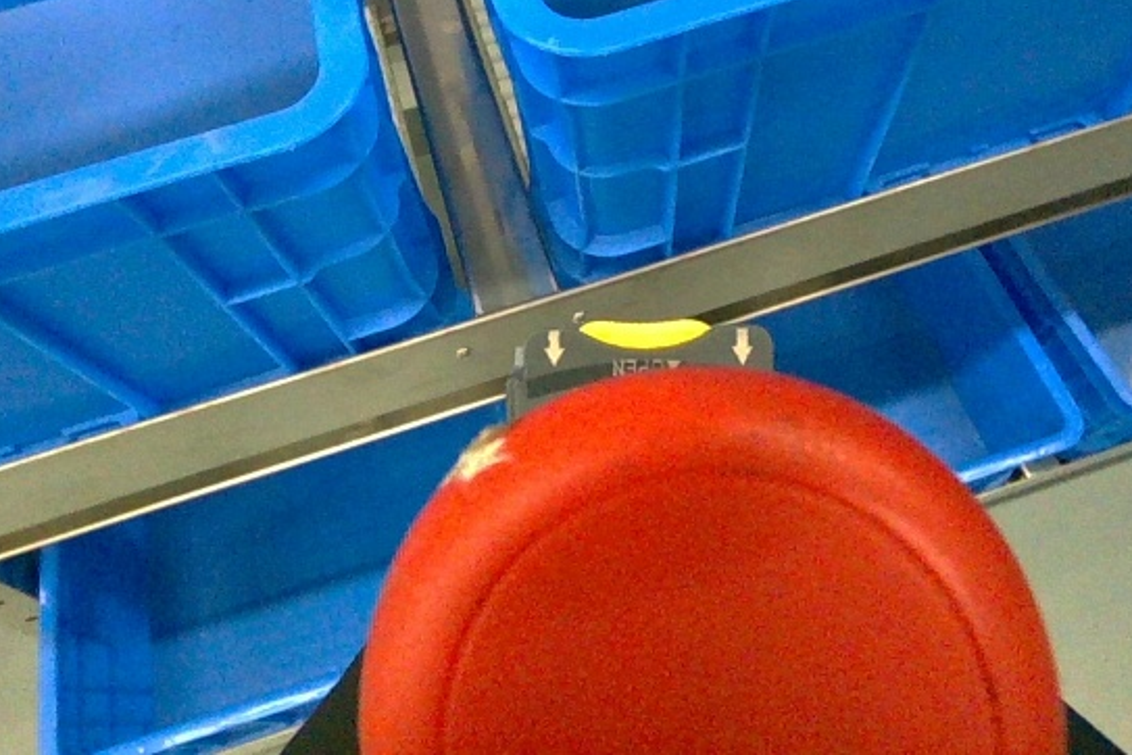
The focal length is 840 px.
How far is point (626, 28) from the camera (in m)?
0.25
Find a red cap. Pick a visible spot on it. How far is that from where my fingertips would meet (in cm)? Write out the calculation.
Where the fingertips would meet: at (635, 465), depth ~ 10.0 cm
Red cap: at (722, 562), depth ~ 6.9 cm
Forward = object depth - fingertip depth = 6.9 - 10.0 = -3.1 cm
Right of the fingertips ~ 0.4 cm
Down from the fingertips ~ 0.1 cm
Distance = sqrt(forward**2 + right**2 + down**2) = sqrt((-3.1)**2 + 0.4**2 + 0.1**2) = 3.1 cm
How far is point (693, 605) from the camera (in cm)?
6.9
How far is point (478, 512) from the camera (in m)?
0.07
